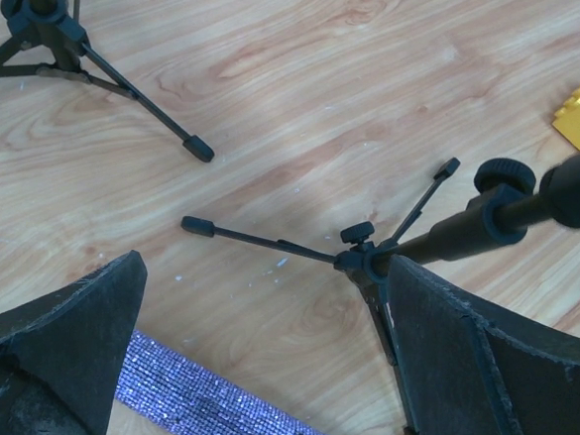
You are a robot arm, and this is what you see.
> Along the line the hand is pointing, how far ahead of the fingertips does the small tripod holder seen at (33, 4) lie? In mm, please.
The along-axis distance from the fingertips to the small tripod holder seen at (33, 4) works out to 151 millimetres.
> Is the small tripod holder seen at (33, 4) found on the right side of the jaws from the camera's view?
No.
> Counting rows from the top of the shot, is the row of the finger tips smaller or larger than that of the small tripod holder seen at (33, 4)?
The row number is larger for the finger tips.
